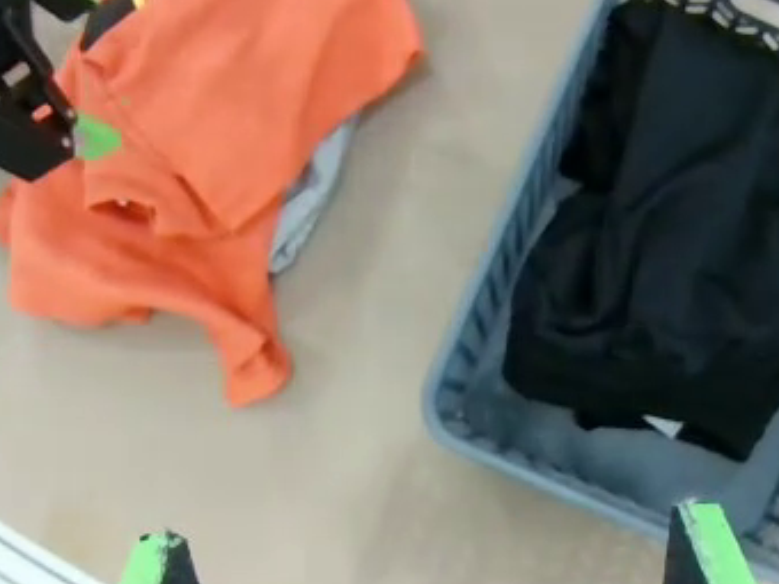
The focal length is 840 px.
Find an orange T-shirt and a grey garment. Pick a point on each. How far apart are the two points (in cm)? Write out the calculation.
Orange T-shirt: at (250, 21), depth ≈ 45.8 cm
Grey garment: at (310, 193), depth ≈ 49.2 cm
Difference across the image ≈ 10.5 cm
Depth difference = 49.2 - 45.8 = 3.4 cm
Distance = √(difference across the image² + depth difference²) = √(10.5² + 3.4²) = 11.0 cm
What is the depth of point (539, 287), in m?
0.388
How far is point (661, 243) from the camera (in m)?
0.383
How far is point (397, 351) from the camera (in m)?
0.507
